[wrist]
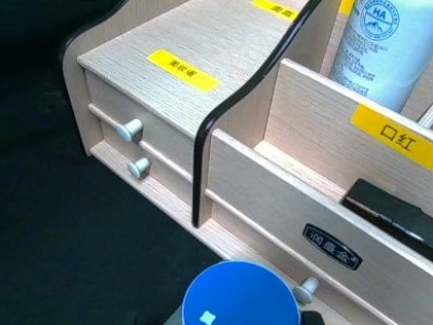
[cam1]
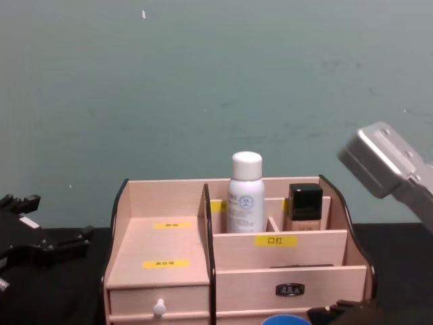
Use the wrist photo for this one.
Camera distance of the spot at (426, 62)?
about 0.204 m
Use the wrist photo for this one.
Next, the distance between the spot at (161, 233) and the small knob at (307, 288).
about 0.100 m
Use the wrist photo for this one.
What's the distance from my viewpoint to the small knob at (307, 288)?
about 0.222 m
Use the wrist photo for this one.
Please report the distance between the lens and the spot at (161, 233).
about 0.266 m
